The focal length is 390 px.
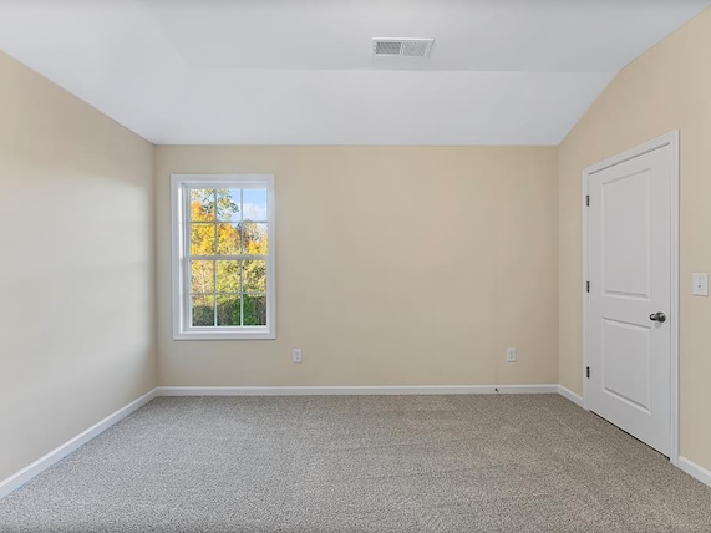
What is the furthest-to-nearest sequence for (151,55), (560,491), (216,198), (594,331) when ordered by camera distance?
1. (216,198)
2. (594,331)
3. (151,55)
4. (560,491)

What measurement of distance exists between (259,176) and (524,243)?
8.74 ft

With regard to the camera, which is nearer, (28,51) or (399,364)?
(28,51)

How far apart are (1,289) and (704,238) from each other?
13.0ft

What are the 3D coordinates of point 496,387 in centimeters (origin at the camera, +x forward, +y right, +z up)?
(379, 137, -118)

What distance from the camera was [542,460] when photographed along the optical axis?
248cm

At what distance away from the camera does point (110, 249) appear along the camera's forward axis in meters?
3.09

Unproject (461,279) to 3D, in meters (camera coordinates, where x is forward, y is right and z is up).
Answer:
(3.80, 1.03, -0.13)

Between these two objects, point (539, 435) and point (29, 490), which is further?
point (539, 435)

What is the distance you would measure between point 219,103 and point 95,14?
41.7 inches

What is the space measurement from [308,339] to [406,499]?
6.40 feet

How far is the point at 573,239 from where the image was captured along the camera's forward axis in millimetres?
3585

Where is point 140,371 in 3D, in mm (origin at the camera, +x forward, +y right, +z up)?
(3509, -1940, -948)

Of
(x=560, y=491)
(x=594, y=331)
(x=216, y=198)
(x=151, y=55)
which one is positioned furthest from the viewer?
(x=216, y=198)

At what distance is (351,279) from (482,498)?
7.11 feet

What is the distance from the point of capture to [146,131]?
11.4ft

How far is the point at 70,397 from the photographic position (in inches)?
104

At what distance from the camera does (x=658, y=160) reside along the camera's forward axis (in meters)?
2.57

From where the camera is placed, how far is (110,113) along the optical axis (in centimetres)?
305

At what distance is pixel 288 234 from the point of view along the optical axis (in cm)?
377

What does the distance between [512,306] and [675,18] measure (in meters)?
2.43

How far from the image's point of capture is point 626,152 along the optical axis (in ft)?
9.29

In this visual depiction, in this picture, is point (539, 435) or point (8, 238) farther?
point (539, 435)
